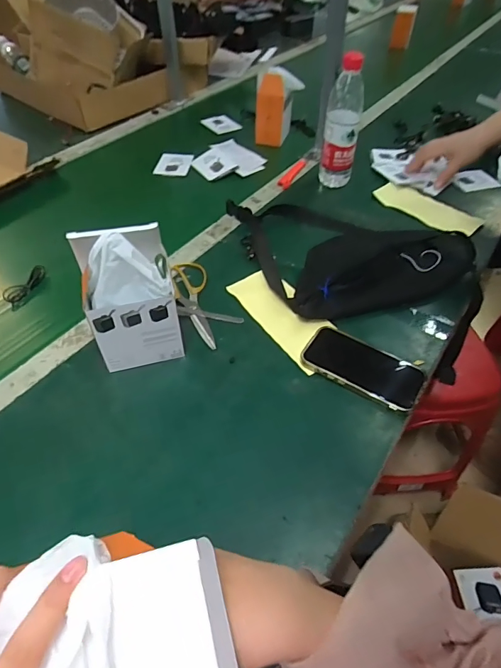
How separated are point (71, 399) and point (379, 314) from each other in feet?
1.380

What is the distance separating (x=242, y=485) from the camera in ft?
1.428

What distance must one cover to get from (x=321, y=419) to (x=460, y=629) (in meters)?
0.229

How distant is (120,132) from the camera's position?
0.966m

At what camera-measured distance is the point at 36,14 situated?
34.45 inches

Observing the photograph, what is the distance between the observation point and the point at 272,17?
1.492m

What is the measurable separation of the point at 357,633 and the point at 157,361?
0.371 meters

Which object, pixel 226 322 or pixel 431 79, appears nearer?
pixel 226 322

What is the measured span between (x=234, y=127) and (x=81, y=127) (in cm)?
35.7

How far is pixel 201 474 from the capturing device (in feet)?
1.454

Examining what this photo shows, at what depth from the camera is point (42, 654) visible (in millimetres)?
183

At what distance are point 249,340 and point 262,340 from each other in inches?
0.69

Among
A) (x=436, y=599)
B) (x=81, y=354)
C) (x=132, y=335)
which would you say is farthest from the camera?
(x=81, y=354)

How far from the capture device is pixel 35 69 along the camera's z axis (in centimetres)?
93.0

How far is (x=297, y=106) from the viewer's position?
1064mm

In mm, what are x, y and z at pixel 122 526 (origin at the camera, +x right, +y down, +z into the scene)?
(-127, 191, 416)

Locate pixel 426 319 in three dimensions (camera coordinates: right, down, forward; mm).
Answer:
(252, -21, 602)

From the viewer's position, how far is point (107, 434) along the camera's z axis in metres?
0.466

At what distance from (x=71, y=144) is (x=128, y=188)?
0.721 ft

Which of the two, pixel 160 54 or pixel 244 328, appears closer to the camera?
pixel 244 328

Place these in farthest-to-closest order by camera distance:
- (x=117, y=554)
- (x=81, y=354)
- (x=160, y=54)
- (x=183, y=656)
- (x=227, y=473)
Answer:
(x=160, y=54) → (x=81, y=354) → (x=227, y=473) → (x=117, y=554) → (x=183, y=656)

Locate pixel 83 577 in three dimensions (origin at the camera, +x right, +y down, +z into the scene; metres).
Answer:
(-0.080, 0.117, 0.201)

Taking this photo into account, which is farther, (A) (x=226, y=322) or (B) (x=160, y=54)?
(B) (x=160, y=54)
